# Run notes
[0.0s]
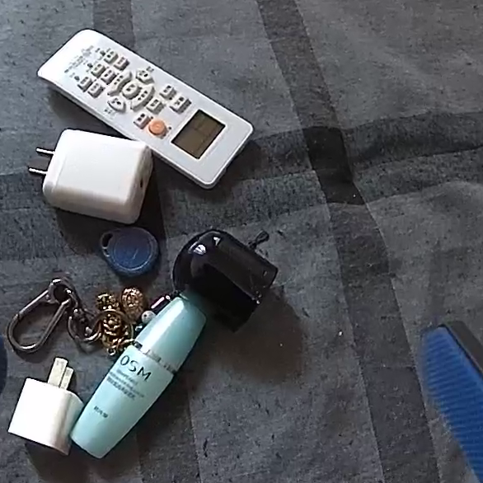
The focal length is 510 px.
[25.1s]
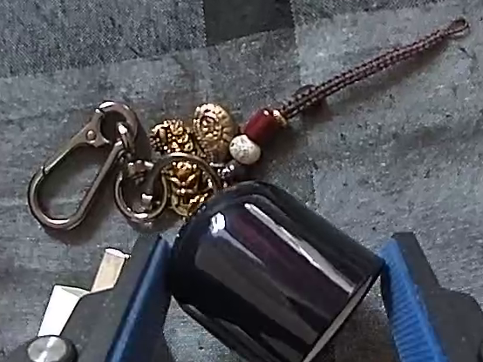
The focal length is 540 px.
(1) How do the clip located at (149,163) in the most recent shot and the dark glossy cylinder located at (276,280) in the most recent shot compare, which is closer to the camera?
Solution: I'd say the dark glossy cylinder.
